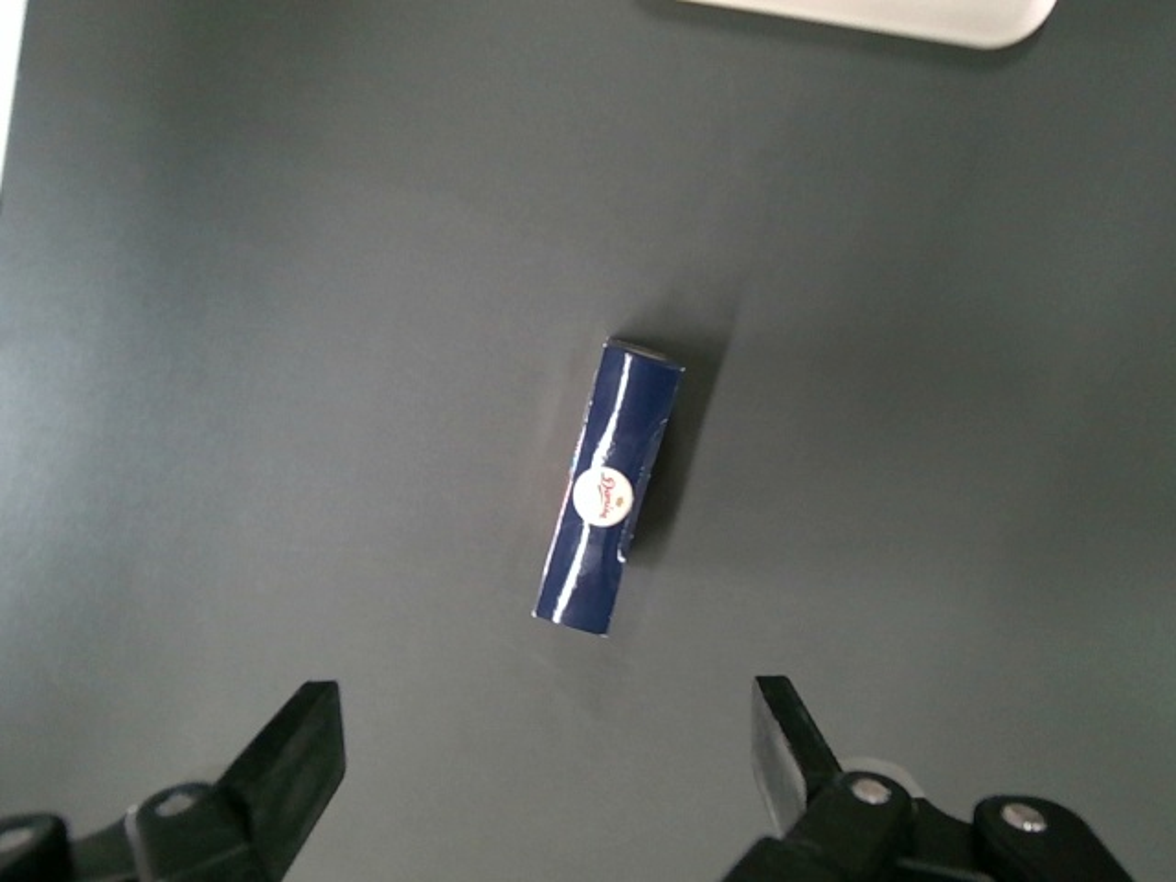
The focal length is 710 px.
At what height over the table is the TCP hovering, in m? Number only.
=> 0.33
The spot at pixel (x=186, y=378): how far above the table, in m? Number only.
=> 0.00
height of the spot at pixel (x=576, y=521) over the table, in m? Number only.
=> 0.13
